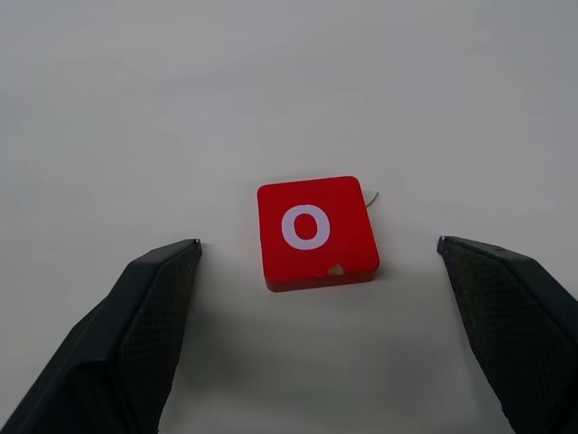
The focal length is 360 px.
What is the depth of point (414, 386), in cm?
9.3
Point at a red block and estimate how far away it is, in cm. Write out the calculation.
Location: (318, 243)
Opposite edges: (261, 239), (370, 227)
Apparent span = sqrt((370 - 261)^2 + (239 - 227)^2) = 110 px
Actual span ≈ 3.2 cm
Distance = focal length * actual span / apparent span = 360 * 3.2 / 110 = 10.5 cm
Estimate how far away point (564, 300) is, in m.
0.063
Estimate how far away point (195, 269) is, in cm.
10.8
